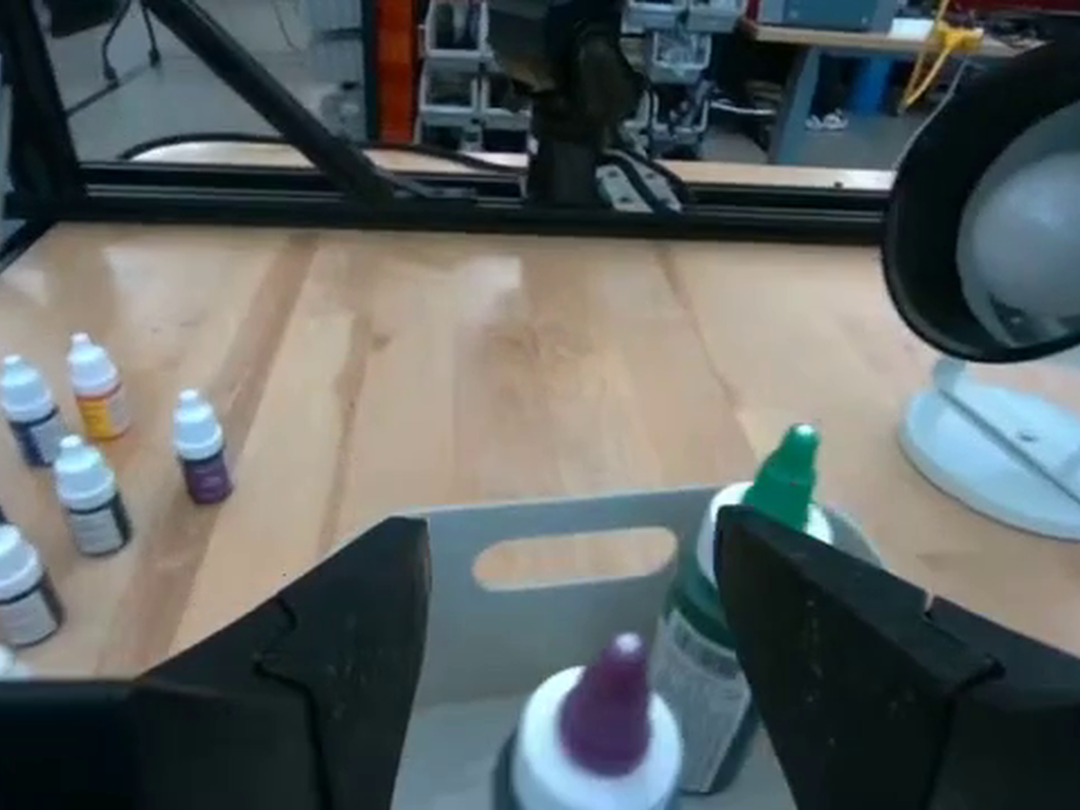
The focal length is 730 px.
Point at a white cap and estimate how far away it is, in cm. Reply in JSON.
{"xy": [194, 417], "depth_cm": 27.5}
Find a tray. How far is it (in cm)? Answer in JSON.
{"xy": [543, 626], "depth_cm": 21.7}
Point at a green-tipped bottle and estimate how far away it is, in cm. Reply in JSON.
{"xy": [698, 682], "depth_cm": 17.7}
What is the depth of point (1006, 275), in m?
0.272
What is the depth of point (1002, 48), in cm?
186.2
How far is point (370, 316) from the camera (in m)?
0.424
